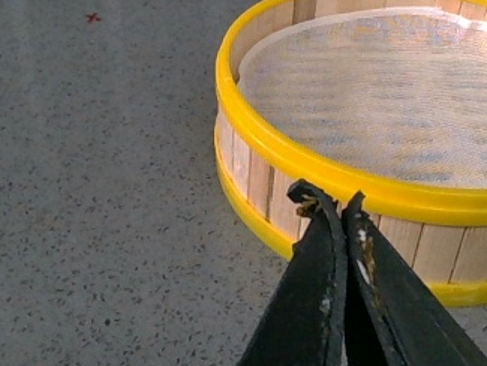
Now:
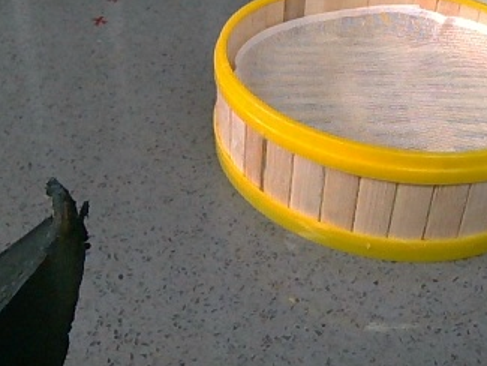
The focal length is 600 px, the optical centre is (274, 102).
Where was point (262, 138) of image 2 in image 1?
[269, 165]
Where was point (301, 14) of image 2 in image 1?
[312, 15]
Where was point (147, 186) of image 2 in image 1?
[140, 212]
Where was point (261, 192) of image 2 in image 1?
[267, 223]
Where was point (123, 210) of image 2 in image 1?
[112, 240]
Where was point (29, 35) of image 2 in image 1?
[16, 33]
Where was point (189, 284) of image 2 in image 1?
[184, 332]
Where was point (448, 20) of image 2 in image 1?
[473, 24]
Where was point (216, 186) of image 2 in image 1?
[216, 212]
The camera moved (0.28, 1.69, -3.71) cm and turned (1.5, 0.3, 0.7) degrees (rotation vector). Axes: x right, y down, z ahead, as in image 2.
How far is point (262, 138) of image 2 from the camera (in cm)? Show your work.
Same point in image 1: (269, 165)
Lens distortion: small
Without the rotation = (269, 165) rotated by (-1.5, -0.3, -0.7) degrees = (267, 181)
Parallax in y = 181 - 138 = 43 px
Pixels from centre = 181 - 102 = 79 px
Depth = (focal length * move down - pixels from centre * move ahead) / parallax = (600 * 1.69 - 79 * (-3.71)) / 43 = (1014 - (-293.09)) / 43 = 1307.09 / 43 = 30.4 cm
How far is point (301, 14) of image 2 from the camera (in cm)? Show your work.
Same point in image 1: (312, 15)
Lens distortion: small
Without the rotation = (312, 15) rotated by (-1.5, -0.3, -0.7) degrees = (308, 31)
Parallax in y = 31 - 14 = 17 px
Pixels from centre = 31 - 102 = -71 px
Depth = (focal length * move down - pixels from centre * move ahead) / parallax = (600 * 1.69 - (-71) * (-3.71)) / 17 = (1014 - 263.41) / 17 = 750.59 / 17 = 44.2 cm
